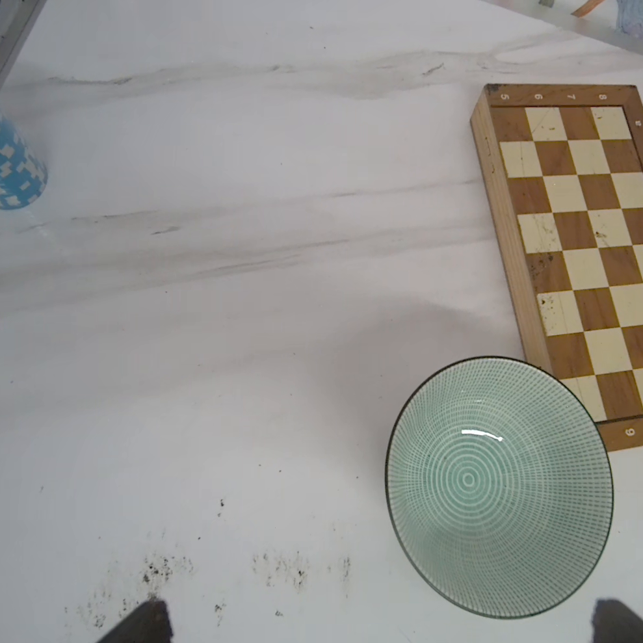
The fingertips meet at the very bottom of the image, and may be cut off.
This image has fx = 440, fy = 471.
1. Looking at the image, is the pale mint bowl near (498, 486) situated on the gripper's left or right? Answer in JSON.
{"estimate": "right"}
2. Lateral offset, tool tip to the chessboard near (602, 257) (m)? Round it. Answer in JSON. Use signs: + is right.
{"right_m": 0.14}
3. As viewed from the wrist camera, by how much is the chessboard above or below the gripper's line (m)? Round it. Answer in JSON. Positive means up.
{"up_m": 0.03}
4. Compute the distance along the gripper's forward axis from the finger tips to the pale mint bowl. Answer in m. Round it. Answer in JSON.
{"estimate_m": 0.14}
